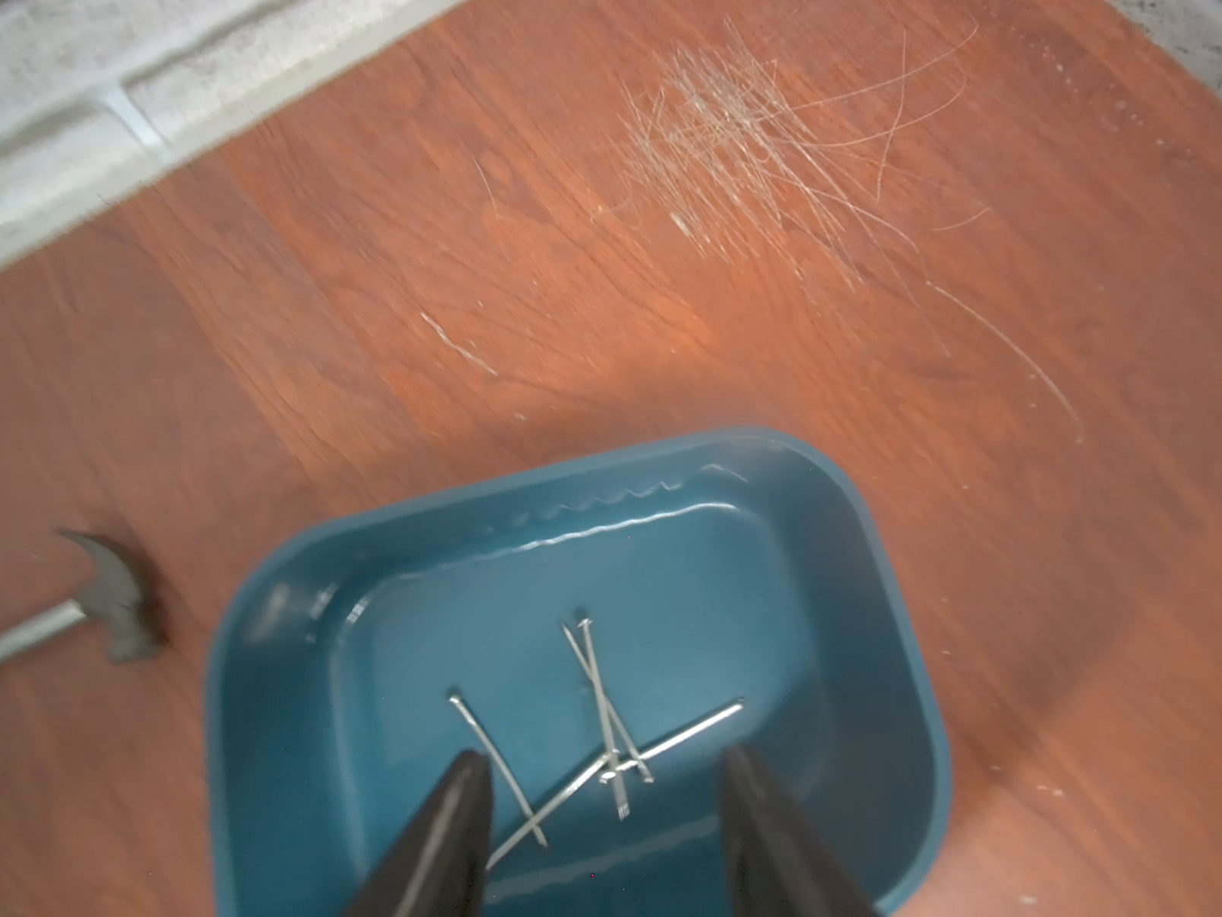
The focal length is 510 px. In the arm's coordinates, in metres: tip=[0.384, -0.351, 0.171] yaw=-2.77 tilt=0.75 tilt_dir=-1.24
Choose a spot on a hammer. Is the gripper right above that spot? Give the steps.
Hammer: pixel (111, 605)
Going straight down, the gripper lands at: (600, 678)
Gap right in the image ≈ -0.218 m
Gap up in the image ≈ 0.031 m
Image right, in the arm's axes = (cos(yaw), sin(yaw)) = (cos(-2.77), sin(-2.77)) = (-0.932, -0.363)
Image up, in the arm's axes = (-sin(yaw), cos(yaw)) = (0.363, -0.932)
Move = gap right × image right + gap up × image up = -0.218 × (-0.932, -0.363) + 0.031 × (0.363, -0.932) = (0.214, 0.050) m
Target = tip + move = (0.384, -0.351) + (0.214, 0.050) = (0.598, -0.301) m
Distance to move = √(0.214² + 0.050²) = 0.220 m
Lined up (within 0.02 m)? 0.220 ≥ 0.02, so no
